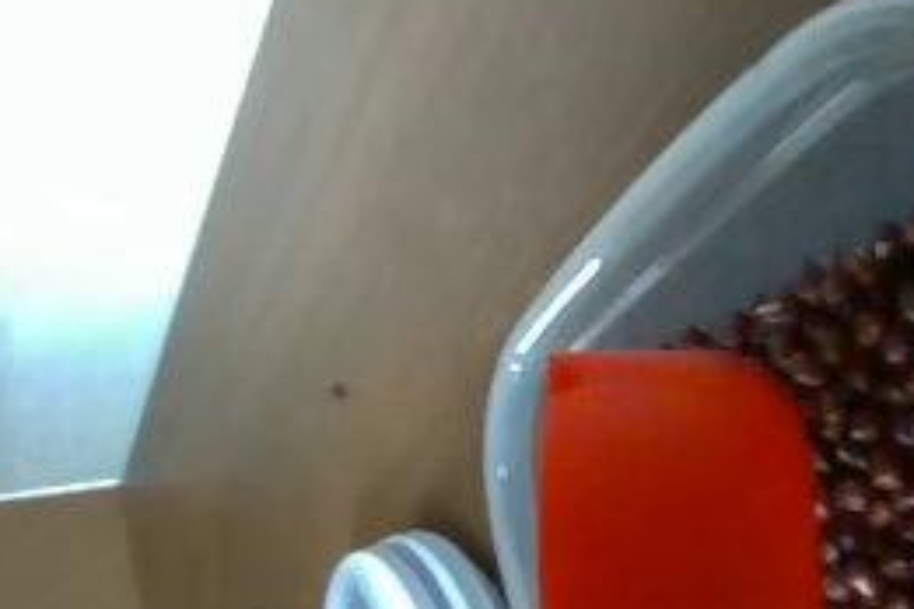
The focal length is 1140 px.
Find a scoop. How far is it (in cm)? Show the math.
Position in the image: (681, 551)
Edge pixels: (541, 598), (821, 598)
Size in pixels = 821 - 541 = 280 px
True size ~ 2.9 cm
Distance = focal length * true size / size in pixels = 1140 * 2.9 / 280 = 11.8 cm
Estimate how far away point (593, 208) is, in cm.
34.0
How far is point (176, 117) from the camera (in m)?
0.664
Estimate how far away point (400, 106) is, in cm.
45.7
